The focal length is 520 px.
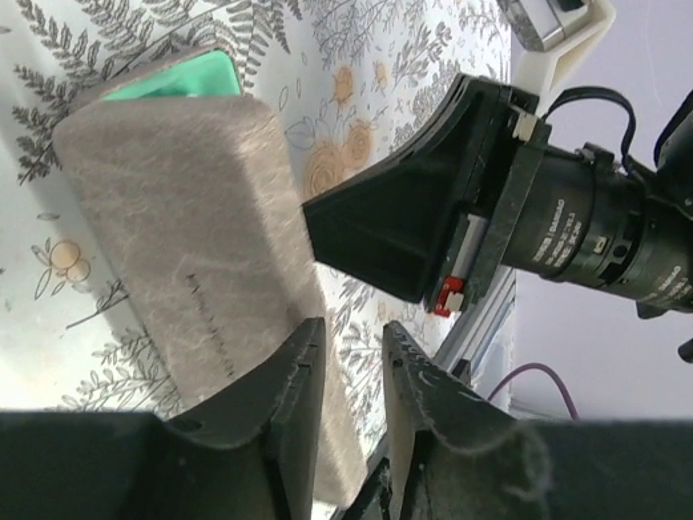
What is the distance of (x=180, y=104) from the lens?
133mm

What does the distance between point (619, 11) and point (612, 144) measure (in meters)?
0.14

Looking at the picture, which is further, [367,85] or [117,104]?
[367,85]

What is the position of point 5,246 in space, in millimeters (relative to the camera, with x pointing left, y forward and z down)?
(103, 158, -4)

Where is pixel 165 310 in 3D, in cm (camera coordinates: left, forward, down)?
(6.2, 18.0, 1.7)

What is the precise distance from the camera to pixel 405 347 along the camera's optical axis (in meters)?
0.12

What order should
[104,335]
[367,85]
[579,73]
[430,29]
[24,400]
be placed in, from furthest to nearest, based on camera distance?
[579,73] → [430,29] → [367,85] → [104,335] → [24,400]

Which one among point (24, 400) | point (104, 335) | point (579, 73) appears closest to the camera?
point (24, 400)

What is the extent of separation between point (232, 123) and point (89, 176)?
2.44 inches

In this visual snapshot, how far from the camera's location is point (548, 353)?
0.78 meters

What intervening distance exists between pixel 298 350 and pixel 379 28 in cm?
26.5

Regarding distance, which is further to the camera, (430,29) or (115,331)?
(430,29)

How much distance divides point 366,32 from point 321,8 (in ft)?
0.16

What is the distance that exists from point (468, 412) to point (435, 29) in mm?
371

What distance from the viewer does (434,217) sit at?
225 mm

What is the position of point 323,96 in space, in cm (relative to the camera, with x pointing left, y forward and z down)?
(1.2, 28.3, -8.9)

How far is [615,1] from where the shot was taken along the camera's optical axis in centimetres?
51.5

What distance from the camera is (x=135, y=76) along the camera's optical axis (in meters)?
0.17

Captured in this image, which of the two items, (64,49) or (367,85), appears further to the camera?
(367,85)

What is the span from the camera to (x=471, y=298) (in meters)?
0.22

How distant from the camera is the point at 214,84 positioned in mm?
197

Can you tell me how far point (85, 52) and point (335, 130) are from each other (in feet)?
0.50

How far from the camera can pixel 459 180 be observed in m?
0.21
